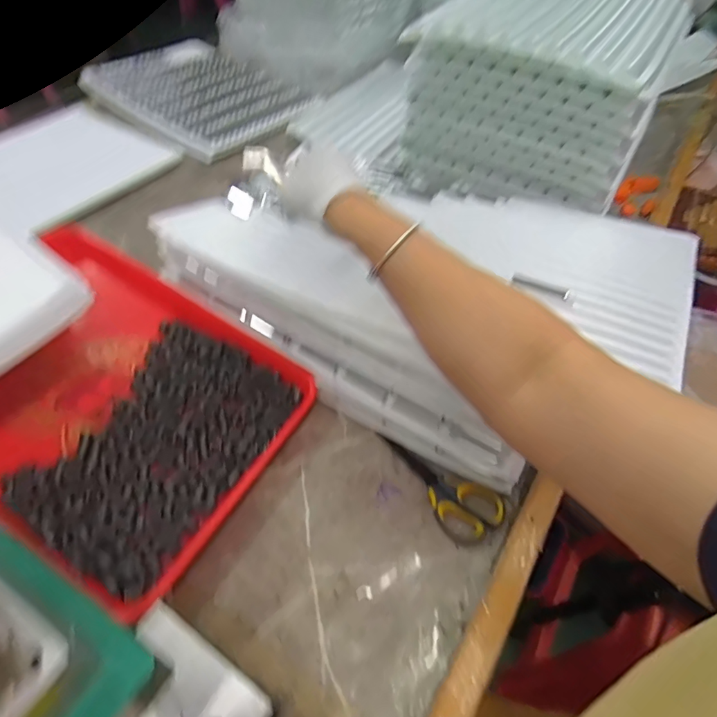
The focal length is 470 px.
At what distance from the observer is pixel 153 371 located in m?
0.53

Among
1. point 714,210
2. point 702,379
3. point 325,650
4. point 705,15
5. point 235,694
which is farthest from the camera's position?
point 705,15

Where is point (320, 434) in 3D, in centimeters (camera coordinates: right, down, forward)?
(-4.4, 8.8, 54.0)

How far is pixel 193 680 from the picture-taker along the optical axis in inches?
13.73

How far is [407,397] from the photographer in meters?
0.49

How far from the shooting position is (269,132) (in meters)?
0.95

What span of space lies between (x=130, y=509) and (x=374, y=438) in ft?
0.84

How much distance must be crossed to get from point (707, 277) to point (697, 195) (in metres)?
0.32

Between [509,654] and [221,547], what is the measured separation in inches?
28.82

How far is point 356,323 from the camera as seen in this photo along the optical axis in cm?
46.8

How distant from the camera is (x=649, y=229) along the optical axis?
1.862 ft

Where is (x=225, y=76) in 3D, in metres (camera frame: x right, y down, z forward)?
(-0.326, -0.694, 1.153)

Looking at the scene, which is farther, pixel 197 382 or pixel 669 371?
pixel 197 382

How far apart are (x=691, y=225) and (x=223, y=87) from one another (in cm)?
120.2

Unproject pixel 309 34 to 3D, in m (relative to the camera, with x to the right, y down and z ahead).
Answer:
(-0.111, -0.738, 1.066)

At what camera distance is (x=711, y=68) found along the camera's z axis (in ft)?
4.49

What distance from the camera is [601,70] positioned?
1.776 ft

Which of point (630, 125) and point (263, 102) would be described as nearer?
point (630, 125)

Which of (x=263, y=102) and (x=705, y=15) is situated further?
(x=705, y=15)

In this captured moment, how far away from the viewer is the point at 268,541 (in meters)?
0.46

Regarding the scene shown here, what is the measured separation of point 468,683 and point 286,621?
6.26 inches

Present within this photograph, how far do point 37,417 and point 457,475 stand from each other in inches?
17.44

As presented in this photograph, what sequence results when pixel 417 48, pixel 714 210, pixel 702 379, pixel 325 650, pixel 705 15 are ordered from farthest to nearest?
1. pixel 705 15
2. pixel 714 210
3. pixel 702 379
4. pixel 417 48
5. pixel 325 650
